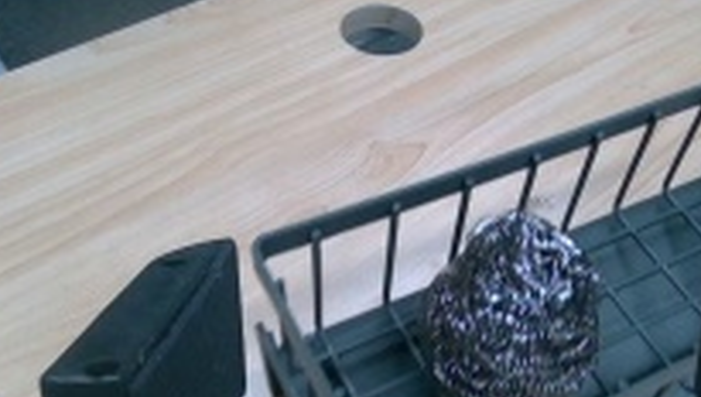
Question: What is the distance between the camera and the ball seen at [514, 313] (centimeters)? Roughly is fine.
Answer: 21 cm

Question: The spot at pixel [371, 237]: more than 80 cm from the lens or not? Return a boolean.
Answer: False

Question: What is the depth value of the basket seen at [634, 118] (centimeters)? Roughly is fine.
Answer: 26 cm

Question: How far away does the spot at pixel [316, 70] sit from the point where this was shot (centimeters)? Roughly is fine.
Answer: 42 cm

Question: How far away from the viewer does the spot at pixel [193, 59] sit (centimeters)? Roughly is fine.
Answer: 43 cm

Question: I need to know which is nearer the camera, the spot at pixel [507, 217] or the spot at pixel [624, 18].
Answer: The spot at pixel [507, 217]

